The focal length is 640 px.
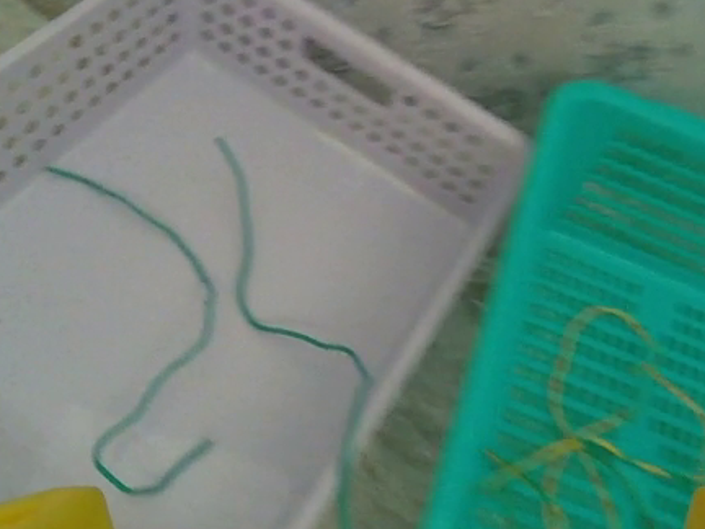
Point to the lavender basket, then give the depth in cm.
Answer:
(5, 168), 36.7 cm

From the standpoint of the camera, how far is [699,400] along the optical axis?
0.394 metres

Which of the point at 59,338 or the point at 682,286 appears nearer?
the point at 59,338

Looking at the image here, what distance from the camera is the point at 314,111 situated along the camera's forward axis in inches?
17.21

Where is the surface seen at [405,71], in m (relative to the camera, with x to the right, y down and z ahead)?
(0.031, -0.114, 0.378)

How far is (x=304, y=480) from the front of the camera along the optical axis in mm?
333

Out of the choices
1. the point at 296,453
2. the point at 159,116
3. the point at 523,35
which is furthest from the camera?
the point at 159,116

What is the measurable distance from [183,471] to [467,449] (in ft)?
0.507

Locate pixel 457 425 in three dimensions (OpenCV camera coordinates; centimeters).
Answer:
(4.3, 6.6, 25.9)

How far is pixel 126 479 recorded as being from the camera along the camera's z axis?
32.1cm

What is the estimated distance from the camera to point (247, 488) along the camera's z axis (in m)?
0.327

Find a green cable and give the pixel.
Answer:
(208, 312)

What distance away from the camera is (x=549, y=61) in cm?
40.1

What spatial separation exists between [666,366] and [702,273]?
7.3cm

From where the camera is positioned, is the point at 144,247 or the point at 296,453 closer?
the point at 296,453

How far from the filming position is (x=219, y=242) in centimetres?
39.2

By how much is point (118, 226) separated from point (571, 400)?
11.45 inches

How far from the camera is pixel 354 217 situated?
0.417 meters

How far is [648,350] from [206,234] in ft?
0.956
